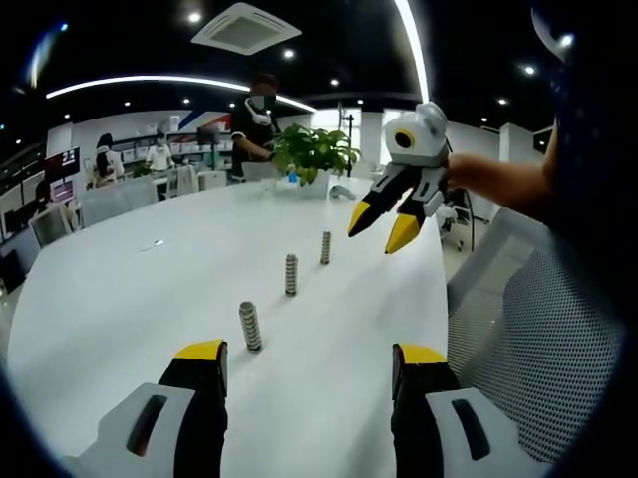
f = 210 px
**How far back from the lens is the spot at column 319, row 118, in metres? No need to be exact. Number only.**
4.92

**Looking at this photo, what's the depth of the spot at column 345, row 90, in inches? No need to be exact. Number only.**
151

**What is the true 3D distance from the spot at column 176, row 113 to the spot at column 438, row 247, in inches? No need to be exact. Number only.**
205

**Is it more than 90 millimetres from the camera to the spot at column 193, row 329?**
Yep

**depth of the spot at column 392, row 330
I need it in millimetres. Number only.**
219

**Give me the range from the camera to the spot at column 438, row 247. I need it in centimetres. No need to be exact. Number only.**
46

